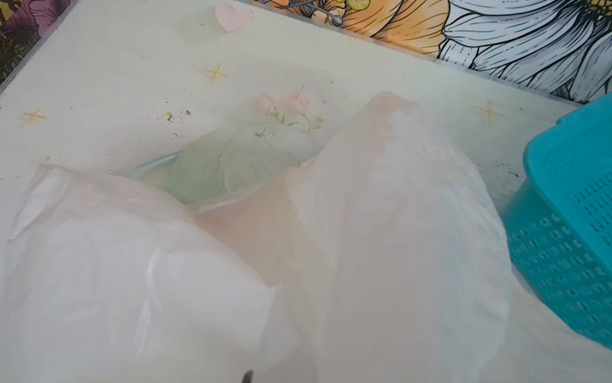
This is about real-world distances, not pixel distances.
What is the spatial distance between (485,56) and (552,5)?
0.08 metres

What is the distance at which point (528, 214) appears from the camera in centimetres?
31.7

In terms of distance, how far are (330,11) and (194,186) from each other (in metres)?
0.30

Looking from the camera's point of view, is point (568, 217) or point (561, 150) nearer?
point (568, 217)

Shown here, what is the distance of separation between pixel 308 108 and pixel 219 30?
0.504 feet

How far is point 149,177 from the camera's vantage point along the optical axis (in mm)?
329

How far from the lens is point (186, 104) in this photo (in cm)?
37.6

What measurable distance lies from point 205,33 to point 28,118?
0.22m

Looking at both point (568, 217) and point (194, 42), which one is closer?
point (568, 217)

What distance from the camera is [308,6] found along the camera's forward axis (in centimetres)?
48.4

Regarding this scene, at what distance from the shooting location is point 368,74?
443 mm

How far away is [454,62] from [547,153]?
250mm

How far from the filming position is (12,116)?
328 millimetres

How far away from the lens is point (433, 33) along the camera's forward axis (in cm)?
47.6

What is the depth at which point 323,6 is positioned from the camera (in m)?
0.48

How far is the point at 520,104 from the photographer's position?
0.46m

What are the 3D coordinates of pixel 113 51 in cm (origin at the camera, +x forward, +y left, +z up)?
(38.8, 22.8, 15.4)

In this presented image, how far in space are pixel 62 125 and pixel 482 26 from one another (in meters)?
0.50

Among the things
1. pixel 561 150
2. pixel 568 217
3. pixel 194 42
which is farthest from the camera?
pixel 194 42

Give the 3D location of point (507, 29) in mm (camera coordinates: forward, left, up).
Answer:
(453, -238, 181)

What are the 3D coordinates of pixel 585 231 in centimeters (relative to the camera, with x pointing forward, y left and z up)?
(26.3, -18.8, -2.5)

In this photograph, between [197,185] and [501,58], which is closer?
[197,185]

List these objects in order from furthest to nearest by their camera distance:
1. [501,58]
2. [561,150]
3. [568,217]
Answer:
[501,58]
[561,150]
[568,217]
